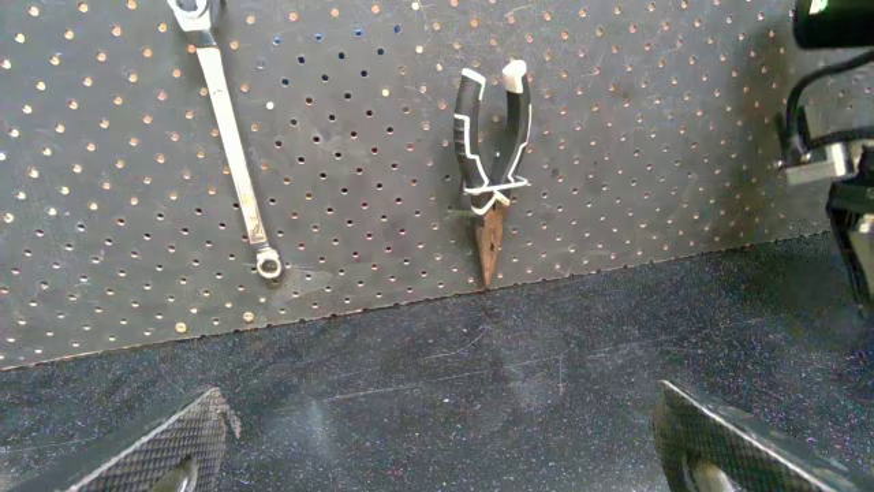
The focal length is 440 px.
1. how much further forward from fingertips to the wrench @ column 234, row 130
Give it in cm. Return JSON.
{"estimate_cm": 21.3}
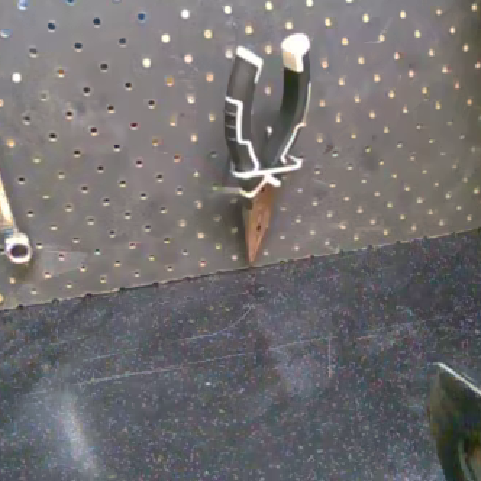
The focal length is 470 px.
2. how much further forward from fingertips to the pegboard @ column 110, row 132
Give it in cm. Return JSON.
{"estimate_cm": 23.7}
